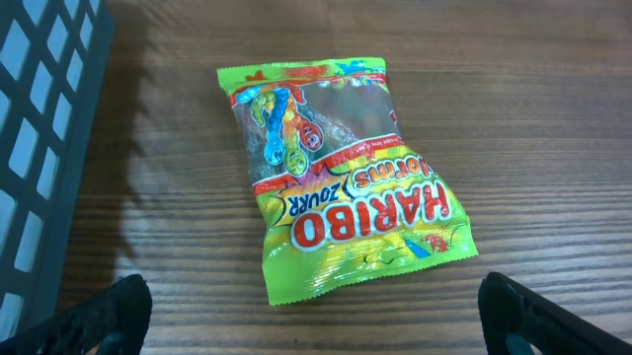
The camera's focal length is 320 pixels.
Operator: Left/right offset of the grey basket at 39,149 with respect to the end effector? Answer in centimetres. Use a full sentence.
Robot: Lining my fingers up with the grey basket at 39,149 takes a sideways move of 14.7 cm left.
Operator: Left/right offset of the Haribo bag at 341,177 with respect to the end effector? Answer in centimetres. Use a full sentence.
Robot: Lining my fingers up with the Haribo bag at 341,177 takes a sideways move of 1.6 cm right.
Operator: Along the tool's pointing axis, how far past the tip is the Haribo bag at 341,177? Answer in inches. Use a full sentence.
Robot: Only counting the approach direction, the Haribo bag at 341,177 is forward of the fingertip plane by 4.4 in.
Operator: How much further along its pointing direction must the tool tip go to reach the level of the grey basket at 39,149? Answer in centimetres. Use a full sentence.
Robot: Ignoring sideways offset, the grey basket at 39,149 is ahead of the fingertips along the gripper's axis by 8.7 cm.
